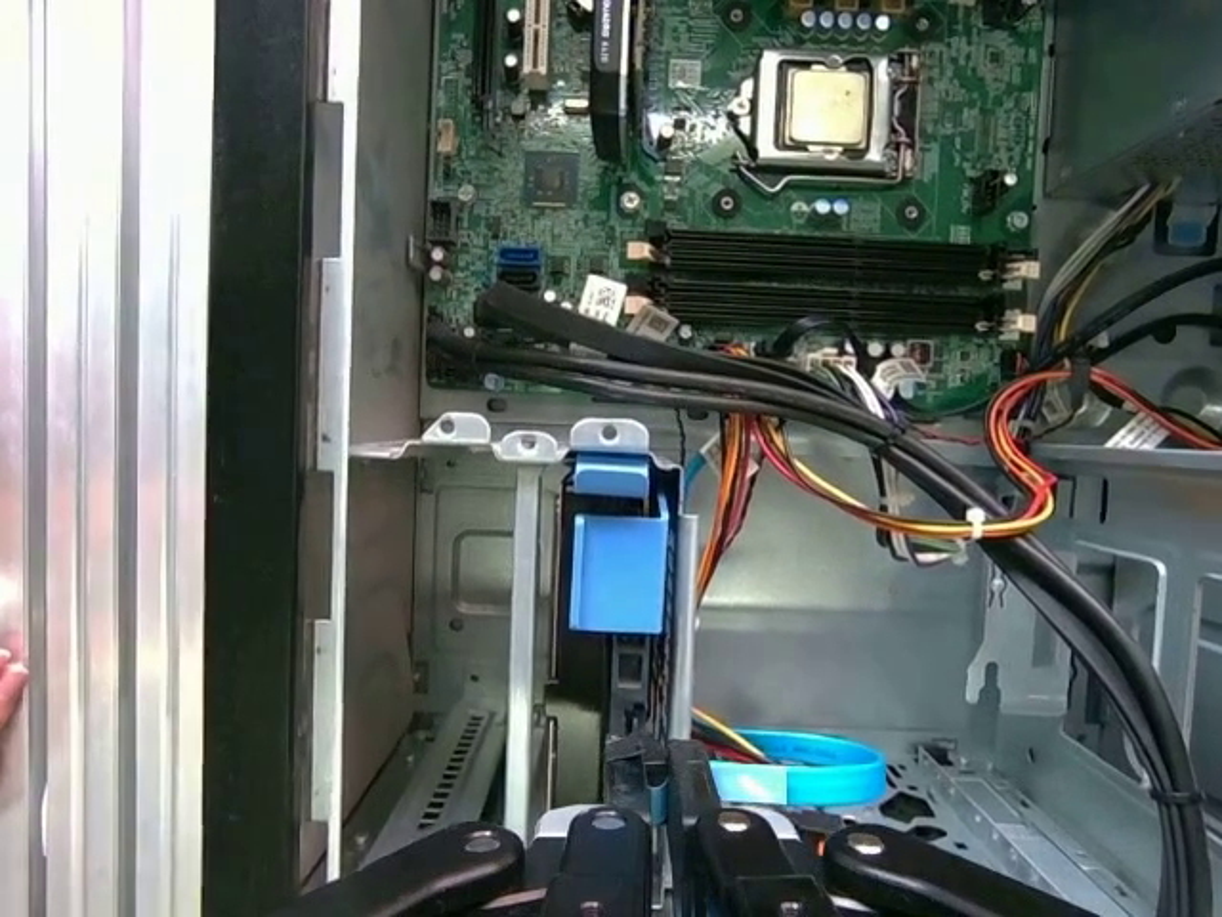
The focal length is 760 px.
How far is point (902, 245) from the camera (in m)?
0.301
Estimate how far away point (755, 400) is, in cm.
24.4
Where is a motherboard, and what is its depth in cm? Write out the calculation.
Position in the image: (701, 172)
Endpoints: (433, 174), (1033, 208)
Span in pixels = sqrt((1033 - 433)^2 + (208 - 174)^2) = 601 px
Actual span ≈ 24.5 cm
Distance from the camera = focal length * actual span / span in pixels = 760 * 24.5 / 601 = 31.0 cm
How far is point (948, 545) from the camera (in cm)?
28.8
